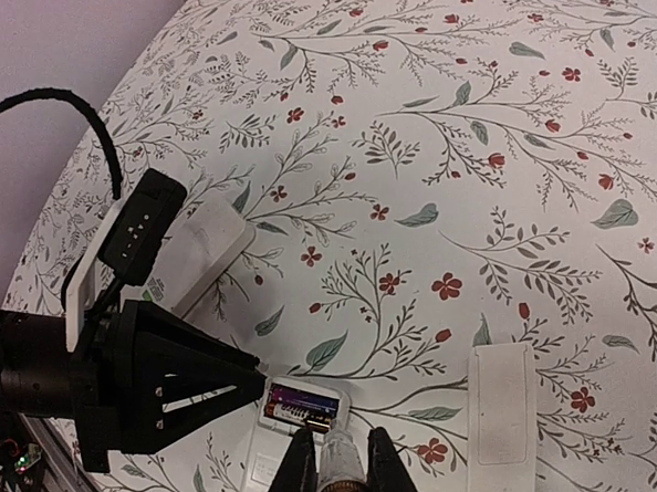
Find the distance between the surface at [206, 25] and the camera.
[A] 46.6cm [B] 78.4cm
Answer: A
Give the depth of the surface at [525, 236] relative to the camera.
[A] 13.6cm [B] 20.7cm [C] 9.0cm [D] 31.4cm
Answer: B
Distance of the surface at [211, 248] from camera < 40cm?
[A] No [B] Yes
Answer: B
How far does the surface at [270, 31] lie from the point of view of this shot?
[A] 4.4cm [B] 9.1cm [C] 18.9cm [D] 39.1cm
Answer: D
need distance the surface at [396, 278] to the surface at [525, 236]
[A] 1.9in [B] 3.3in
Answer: B
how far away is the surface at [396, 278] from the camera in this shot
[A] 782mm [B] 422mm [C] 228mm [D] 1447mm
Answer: C
